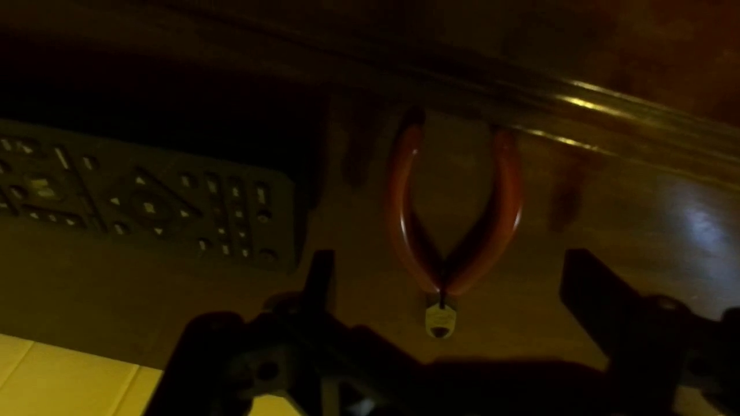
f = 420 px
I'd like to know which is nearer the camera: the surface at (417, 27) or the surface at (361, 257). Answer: The surface at (417, 27).
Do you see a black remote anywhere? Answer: Yes.
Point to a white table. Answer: Can't see any white table.
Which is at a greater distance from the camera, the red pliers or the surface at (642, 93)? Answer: The red pliers.
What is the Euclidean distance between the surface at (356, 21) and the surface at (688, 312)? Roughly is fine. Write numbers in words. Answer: Twelve centimetres.
